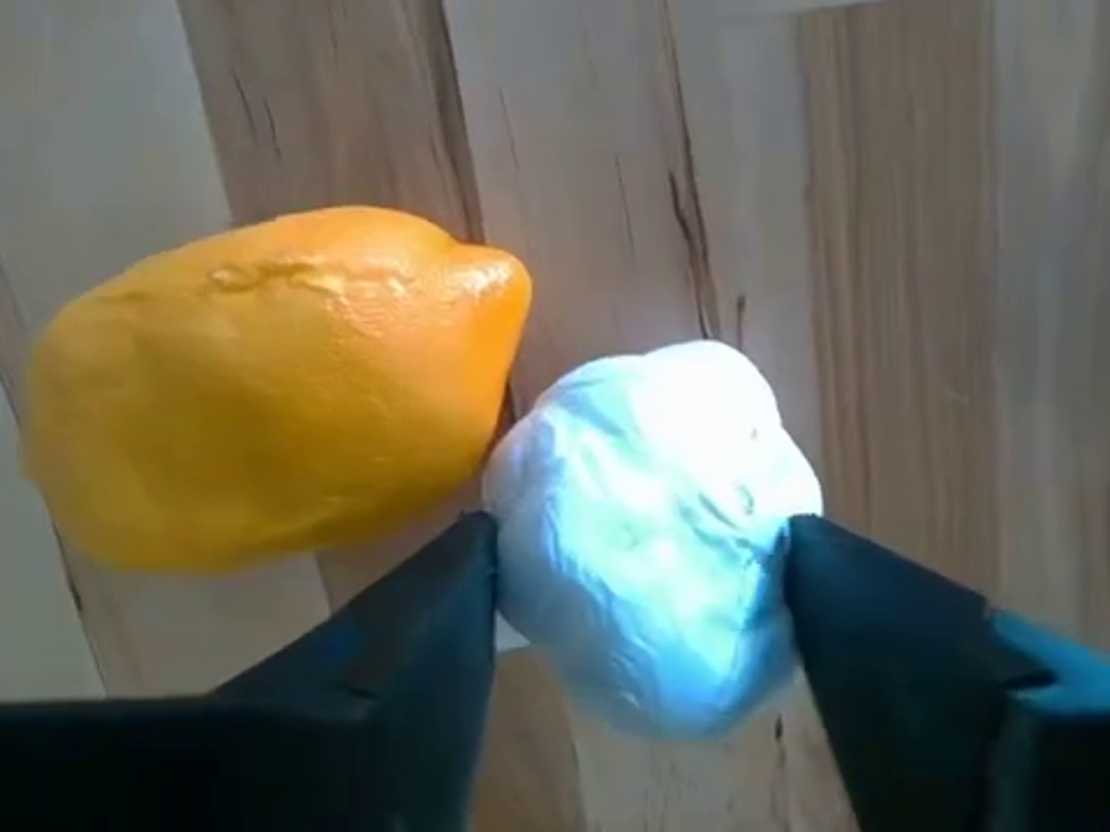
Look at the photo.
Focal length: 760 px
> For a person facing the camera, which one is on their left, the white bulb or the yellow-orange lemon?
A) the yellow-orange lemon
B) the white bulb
B
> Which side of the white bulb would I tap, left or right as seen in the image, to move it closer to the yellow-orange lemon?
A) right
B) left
A
